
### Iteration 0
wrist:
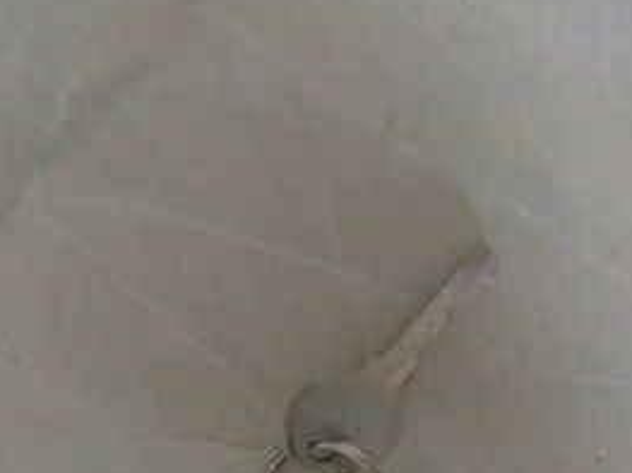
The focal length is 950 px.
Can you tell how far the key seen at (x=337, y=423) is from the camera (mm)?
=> 133mm.

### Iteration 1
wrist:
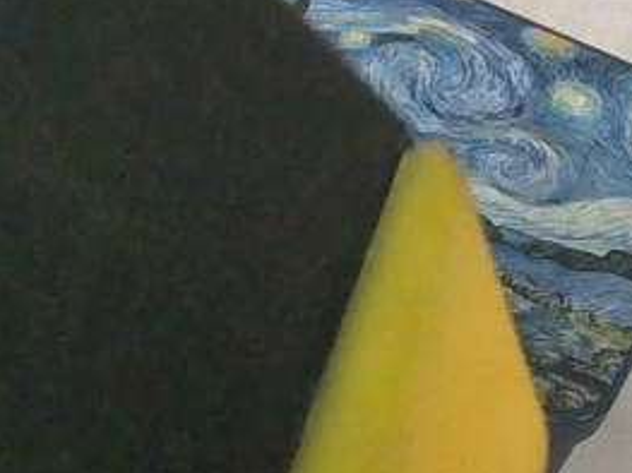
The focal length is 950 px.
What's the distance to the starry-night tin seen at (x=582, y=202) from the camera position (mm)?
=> 264mm.
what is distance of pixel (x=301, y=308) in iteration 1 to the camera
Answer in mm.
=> 59mm.
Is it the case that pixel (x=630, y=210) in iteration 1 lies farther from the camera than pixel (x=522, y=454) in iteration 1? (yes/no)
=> Yes.

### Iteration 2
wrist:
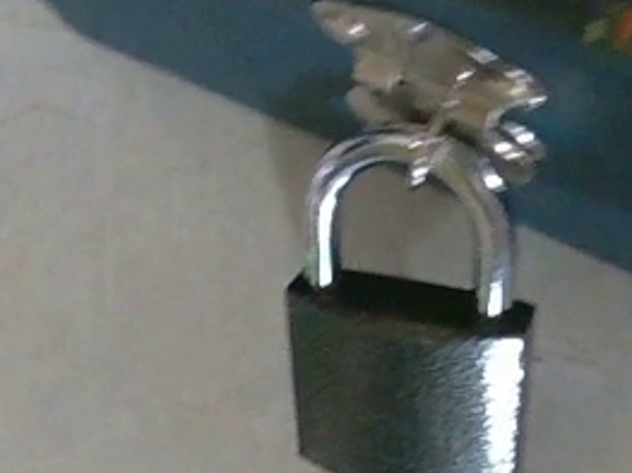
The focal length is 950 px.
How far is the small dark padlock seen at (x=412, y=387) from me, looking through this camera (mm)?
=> 116mm.
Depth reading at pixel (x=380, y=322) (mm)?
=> 115mm.
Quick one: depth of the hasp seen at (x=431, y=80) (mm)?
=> 96mm.
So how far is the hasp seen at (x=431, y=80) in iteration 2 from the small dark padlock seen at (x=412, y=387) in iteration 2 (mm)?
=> 39mm.
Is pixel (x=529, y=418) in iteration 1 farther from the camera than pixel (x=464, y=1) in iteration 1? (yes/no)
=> No.
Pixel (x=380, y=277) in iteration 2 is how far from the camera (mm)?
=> 123mm.
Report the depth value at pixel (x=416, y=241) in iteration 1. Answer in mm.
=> 63mm.
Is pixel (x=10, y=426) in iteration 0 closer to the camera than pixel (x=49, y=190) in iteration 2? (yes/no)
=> Yes.
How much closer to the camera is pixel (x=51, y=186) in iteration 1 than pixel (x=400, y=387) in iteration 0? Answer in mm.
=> 80mm.
